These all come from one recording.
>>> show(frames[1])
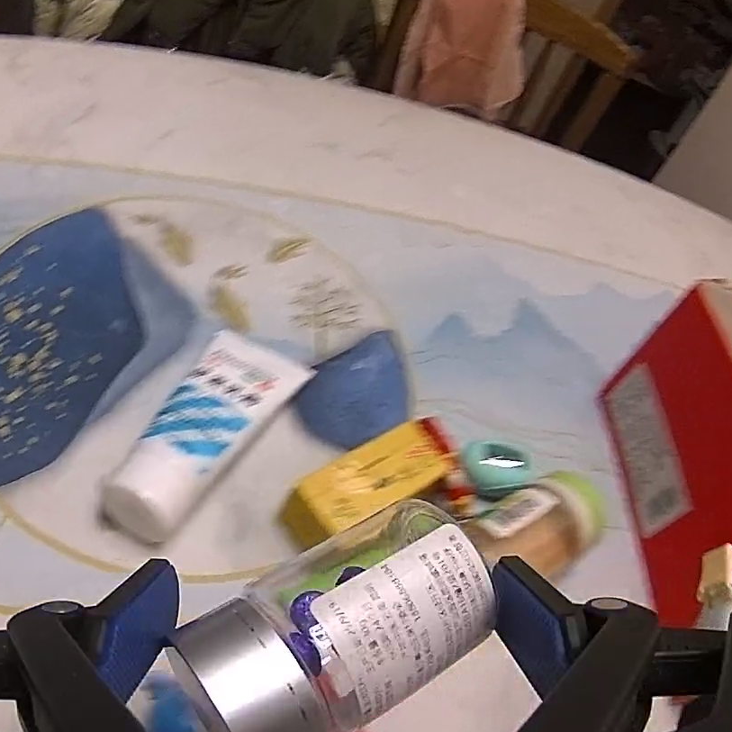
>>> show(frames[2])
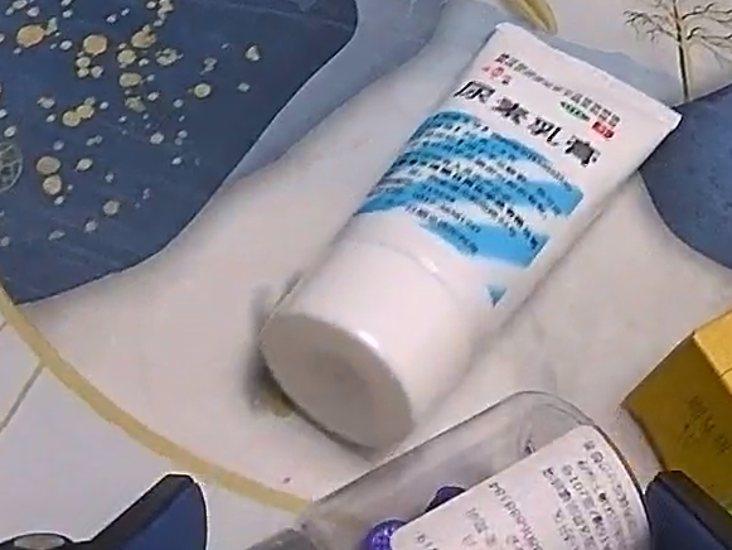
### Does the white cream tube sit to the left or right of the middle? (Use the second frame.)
Right.

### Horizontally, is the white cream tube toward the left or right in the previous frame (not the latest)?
Left.

